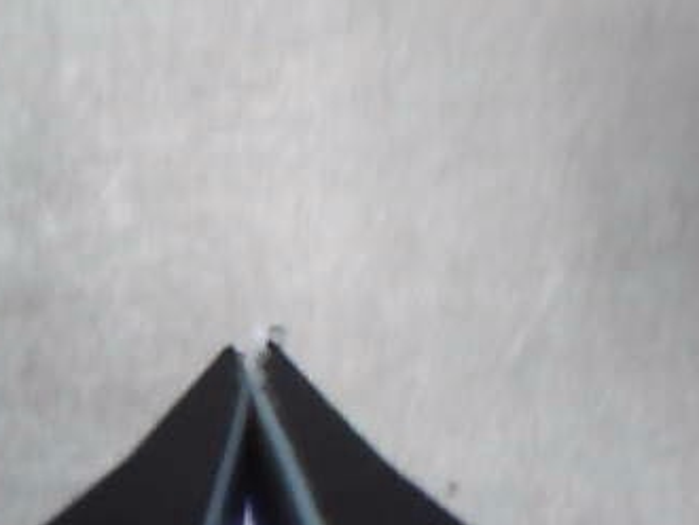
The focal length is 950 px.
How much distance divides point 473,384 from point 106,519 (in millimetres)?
238

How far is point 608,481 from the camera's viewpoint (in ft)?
0.992

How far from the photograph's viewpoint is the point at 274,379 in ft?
0.388

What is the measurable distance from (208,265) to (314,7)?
10.6 centimetres

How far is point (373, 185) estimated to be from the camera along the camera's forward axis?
335mm

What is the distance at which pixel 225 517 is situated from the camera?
0.099 metres

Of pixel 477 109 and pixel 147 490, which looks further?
pixel 477 109

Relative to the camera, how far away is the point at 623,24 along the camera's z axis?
0.336m

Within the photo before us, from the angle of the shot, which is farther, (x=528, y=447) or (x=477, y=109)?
(x=477, y=109)

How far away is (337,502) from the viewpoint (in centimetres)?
9.0

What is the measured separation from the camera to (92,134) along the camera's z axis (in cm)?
35.6

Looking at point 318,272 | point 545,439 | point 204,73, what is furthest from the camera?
point 204,73

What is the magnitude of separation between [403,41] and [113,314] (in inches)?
5.69

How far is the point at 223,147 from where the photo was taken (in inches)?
13.68

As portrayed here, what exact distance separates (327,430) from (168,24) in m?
0.289

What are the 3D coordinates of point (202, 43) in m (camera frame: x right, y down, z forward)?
(-0.056, -0.084, 0.359)

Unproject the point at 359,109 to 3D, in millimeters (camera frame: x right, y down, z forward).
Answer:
(4, -56, 343)

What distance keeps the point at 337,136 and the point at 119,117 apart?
8.6cm

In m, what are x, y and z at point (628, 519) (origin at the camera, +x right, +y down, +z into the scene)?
(0.081, 0.075, 0.299)

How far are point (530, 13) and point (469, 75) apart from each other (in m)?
0.031

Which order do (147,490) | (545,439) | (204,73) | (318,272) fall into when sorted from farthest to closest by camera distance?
(204,73)
(318,272)
(545,439)
(147,490)

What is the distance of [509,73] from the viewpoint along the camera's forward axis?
337 millimetres

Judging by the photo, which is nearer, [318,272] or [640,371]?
[640,371]
